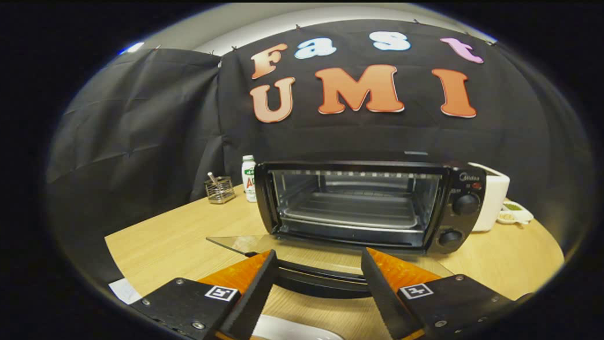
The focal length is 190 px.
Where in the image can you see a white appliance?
(491,200)

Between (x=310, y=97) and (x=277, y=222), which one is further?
(x=310, y=97)

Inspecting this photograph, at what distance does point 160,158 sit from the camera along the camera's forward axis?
832 mm

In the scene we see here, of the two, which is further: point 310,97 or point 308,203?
point 310,97

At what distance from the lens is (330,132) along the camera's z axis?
829 mm

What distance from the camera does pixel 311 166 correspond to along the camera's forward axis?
282 millimetres

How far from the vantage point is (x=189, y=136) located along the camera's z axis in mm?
982

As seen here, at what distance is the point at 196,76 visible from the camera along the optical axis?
3.093ft

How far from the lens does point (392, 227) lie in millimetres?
253

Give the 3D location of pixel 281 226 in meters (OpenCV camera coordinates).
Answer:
(-0.040, 0.120, 0.336)

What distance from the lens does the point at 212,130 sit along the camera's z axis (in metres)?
1.099

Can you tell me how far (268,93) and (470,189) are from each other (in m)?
1.001

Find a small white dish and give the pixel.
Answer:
(514, 213)

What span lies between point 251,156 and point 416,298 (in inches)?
24.49

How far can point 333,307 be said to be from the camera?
16.7 cm

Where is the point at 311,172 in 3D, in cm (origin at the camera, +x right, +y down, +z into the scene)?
(1.4, 0.3, 28.3)

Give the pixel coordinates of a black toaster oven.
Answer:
(370, 206)

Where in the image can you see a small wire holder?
(219, 189)

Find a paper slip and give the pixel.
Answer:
(125,290)

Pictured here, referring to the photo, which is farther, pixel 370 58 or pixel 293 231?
pixel 370 58

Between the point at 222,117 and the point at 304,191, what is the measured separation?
3.265 ft

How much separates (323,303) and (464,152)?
31.22 inches

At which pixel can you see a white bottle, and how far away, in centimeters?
(248, 178), 63.1 centimeters
